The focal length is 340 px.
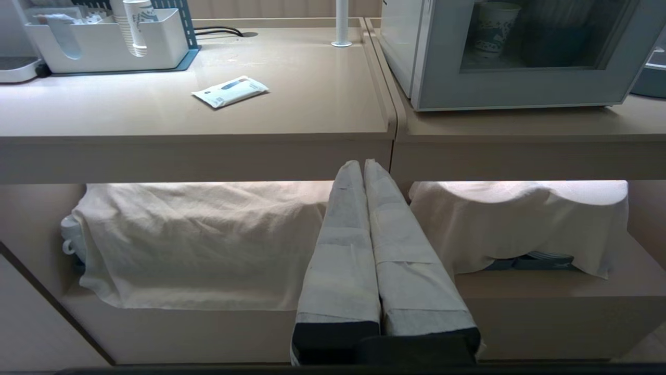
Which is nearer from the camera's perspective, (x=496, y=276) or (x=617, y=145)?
(x=617, y=145)

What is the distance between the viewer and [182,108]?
0.63 metres

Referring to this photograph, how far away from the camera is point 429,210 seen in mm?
903

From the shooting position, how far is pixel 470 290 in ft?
2.96

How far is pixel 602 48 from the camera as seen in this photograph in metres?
0.56

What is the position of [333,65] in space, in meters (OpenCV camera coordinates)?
(0.004, -0.302, 0.807)

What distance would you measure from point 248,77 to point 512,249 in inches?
30.91

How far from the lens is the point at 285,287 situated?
884mm

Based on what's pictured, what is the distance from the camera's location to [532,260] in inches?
36.62

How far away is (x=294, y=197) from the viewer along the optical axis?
0.86 meters

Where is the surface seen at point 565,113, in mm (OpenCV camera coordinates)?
(424, -145, 610)

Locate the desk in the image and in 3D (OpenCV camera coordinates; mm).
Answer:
(292, 109), at (-74, -154, 627)

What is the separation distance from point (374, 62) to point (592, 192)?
611 mm

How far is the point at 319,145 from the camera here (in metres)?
0.57

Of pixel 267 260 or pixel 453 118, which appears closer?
pixel 453 118

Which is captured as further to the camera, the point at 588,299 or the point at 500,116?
the point at 588,299

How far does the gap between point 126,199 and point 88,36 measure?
15.54 inches

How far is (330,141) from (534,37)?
1.382 ft
